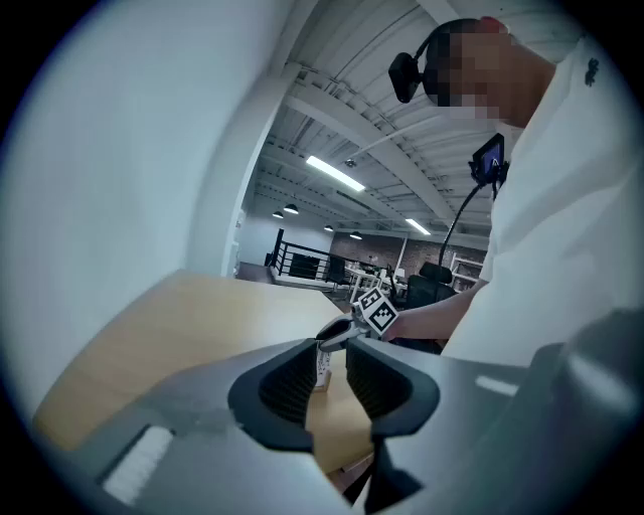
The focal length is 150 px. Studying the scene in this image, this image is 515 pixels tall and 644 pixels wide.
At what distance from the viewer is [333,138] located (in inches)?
87.24

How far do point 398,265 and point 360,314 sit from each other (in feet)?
14.71

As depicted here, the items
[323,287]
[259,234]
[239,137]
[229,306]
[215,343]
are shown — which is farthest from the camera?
[259,234]

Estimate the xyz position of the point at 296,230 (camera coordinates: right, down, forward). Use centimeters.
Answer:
(-93.1, -92.8, 484.8)

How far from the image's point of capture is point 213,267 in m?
1.01

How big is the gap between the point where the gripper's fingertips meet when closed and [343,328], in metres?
0.30

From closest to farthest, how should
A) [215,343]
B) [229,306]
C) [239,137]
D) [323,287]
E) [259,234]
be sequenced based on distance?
[215,343] < [229,306] < [239,137] < [323,287] < [259,234]

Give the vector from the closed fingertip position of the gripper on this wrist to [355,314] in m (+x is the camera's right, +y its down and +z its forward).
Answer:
(0.070, 0.087, 0.260)

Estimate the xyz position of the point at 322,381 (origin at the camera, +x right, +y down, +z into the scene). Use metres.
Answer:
(-0.006, 0.315, 0.328)

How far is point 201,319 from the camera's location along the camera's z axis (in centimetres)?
43.5

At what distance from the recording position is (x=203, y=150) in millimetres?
641

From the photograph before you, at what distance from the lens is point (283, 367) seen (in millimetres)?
70

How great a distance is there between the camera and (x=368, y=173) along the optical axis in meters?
2.99

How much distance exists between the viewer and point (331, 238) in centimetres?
515.8

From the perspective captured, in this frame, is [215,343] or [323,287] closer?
[215,343]

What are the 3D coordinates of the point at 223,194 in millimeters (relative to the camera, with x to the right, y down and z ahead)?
(-747, -479, 953)

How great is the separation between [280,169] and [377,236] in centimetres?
357.1

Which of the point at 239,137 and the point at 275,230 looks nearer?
the point at 239,137

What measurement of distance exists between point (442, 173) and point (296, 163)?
305.7 cm

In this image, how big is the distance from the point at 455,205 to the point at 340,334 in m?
4.26

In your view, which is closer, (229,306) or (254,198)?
(229,306)

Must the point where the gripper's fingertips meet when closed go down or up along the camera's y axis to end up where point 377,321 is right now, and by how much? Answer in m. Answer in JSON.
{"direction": "down", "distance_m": 0.088}

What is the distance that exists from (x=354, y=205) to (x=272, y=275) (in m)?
3.07

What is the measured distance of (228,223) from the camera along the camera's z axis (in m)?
1.02

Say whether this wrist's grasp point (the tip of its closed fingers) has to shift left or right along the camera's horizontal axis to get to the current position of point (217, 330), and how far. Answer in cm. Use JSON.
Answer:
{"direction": "left", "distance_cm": 37.0}

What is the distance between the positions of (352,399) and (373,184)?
3.93 meters

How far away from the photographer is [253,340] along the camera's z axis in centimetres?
45.0
